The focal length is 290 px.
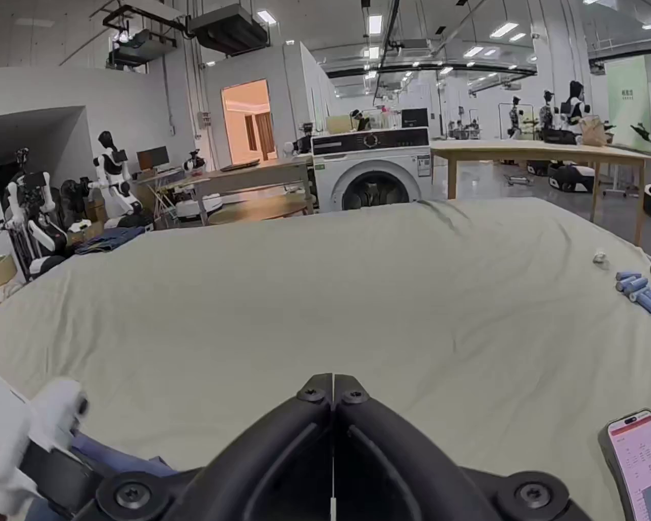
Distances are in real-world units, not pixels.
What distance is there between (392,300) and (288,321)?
0.553ft

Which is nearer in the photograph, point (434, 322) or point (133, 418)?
point (133, 418)

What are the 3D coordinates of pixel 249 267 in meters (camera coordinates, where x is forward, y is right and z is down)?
(0.654, -0.176, 0.018)

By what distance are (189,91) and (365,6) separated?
5533 mm

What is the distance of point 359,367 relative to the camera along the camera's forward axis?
33.3cm

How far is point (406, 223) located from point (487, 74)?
27.836 feet

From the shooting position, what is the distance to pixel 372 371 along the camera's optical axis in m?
0.322

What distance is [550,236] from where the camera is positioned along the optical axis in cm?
57.0

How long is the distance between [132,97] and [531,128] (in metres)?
8.292

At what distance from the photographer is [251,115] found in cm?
629.0

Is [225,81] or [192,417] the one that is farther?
[225,81]

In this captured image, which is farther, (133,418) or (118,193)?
(118,193)

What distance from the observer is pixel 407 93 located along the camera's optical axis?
6.869m

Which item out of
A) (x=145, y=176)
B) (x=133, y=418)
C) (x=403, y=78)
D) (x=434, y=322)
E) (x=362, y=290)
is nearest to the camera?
(x=133, y=418)

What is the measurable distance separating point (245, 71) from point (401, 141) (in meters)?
5.812

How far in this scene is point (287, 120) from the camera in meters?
5.763

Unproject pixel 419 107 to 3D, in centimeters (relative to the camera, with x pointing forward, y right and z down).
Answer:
(689.5, 255.1, -415.6)

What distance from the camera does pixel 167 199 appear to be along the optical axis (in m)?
4.115

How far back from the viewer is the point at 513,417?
8.76 inches

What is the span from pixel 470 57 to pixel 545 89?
309.7 cm

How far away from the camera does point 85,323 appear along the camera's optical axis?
472 millimetres

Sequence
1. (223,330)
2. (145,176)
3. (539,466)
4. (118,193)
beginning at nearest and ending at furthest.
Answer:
(539,466), (223,330), (118,193), (145,176)

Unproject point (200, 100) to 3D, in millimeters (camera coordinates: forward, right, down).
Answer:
(5395, -2793, -3502)
